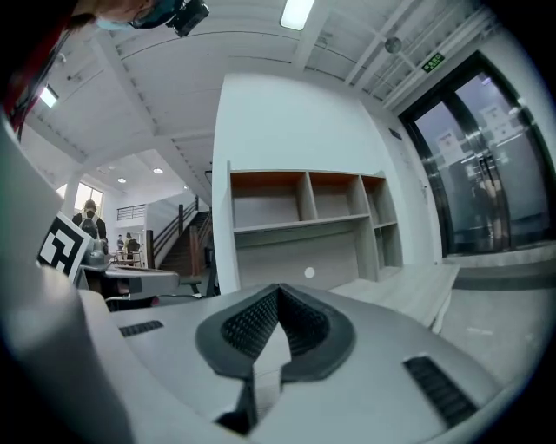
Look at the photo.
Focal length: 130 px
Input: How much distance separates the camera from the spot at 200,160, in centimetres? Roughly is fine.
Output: 236 cm.
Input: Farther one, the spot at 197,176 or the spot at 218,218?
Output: The spot at 197,176.
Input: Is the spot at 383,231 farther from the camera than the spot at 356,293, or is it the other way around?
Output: The spot at 383,231.
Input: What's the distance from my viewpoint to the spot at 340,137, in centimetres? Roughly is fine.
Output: 76 cm.
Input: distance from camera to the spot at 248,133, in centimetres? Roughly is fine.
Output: 61 cm.
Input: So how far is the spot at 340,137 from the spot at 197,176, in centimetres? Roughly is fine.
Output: 329 cm.
